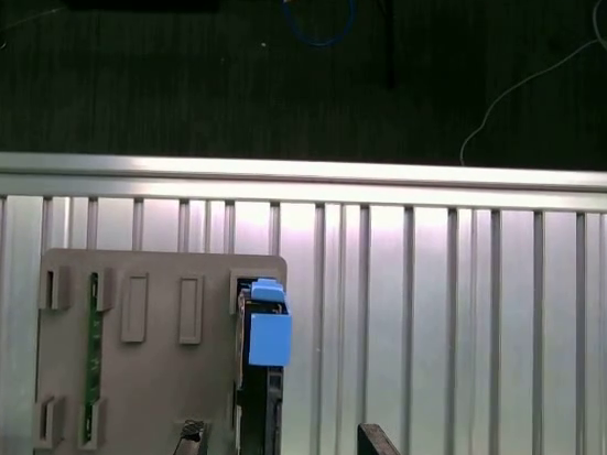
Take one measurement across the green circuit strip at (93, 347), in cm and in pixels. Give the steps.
Real size ≈ 13.1 cm
Edge pixels: (90, 439), (97, 275)
Size in the image = sqrt((97 - 90)^2 + (439 - 275)^2) = 164 px
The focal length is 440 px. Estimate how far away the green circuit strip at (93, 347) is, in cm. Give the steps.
Depth = focal length * real size / size in the image = 440 * 13.1 / 164 = 35.1 cm
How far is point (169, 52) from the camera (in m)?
1.191
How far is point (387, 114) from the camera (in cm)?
121.5
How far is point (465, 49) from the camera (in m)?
1.234
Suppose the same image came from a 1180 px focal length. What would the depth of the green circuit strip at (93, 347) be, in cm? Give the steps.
Depth = focal length * real size / size in the image = 1180 * 13.1 / 164 = 94.3 cm
